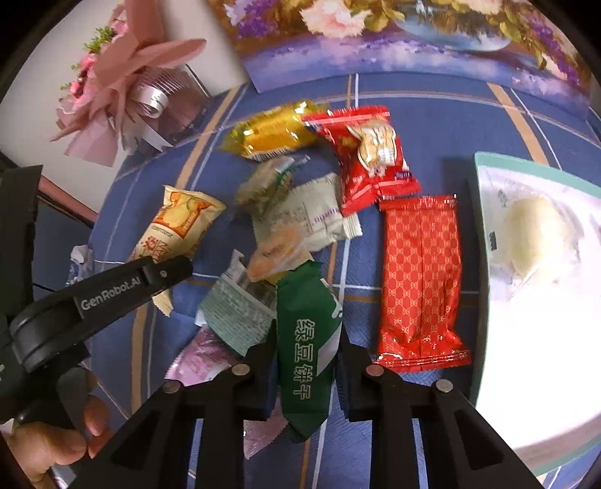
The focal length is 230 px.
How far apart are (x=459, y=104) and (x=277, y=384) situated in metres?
0.305

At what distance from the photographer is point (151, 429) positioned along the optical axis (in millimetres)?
46

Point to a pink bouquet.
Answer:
(124, 83)

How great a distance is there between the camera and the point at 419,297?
0.411 ft

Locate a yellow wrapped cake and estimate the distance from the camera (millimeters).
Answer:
(274, 130), 179 millimeters

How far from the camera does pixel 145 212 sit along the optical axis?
0.292 meters

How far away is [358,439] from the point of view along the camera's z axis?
4.62 inches

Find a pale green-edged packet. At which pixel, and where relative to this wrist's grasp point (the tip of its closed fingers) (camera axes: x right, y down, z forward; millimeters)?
(312, 218), offset (5, -69, 31)

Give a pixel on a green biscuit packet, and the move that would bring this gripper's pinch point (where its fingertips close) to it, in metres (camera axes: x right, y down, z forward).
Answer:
(306,335), offset (0.000, -0.008, -0.038)

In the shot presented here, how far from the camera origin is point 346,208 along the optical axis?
14.8 cm

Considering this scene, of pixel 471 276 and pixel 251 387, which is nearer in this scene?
pixel 251 387

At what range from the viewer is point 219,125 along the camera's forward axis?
0.296 metres

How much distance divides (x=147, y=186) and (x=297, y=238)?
13.75 inches

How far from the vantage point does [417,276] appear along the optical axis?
5.11 inches

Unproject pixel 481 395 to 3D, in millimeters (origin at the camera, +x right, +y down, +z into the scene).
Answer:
(113, 83, 97)

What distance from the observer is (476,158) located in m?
0.116

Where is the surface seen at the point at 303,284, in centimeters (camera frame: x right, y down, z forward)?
(0.0, 0.8, 9.4)

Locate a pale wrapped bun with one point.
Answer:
[537, 233]

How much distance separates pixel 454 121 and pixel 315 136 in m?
0.146

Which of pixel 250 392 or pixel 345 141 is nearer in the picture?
pixel 250 392

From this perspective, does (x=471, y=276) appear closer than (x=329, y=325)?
No

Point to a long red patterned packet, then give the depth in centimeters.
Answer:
[421, 278], 12.8 centimeters

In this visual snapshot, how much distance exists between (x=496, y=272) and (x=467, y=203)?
2.70 inches
